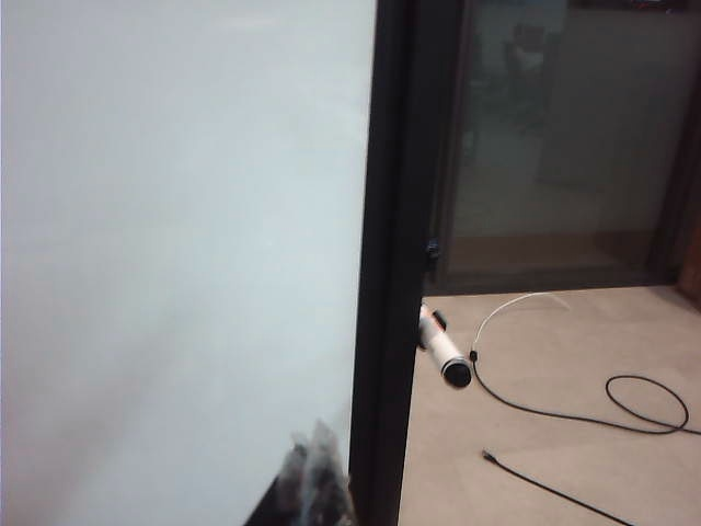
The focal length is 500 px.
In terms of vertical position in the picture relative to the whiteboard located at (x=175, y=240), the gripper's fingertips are further down.
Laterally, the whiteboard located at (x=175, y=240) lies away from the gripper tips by 92 millimetres to the left.
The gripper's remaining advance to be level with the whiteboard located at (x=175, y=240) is 170 millimetres.
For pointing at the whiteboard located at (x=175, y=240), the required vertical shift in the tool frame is down.
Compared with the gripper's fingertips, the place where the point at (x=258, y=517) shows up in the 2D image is lower.
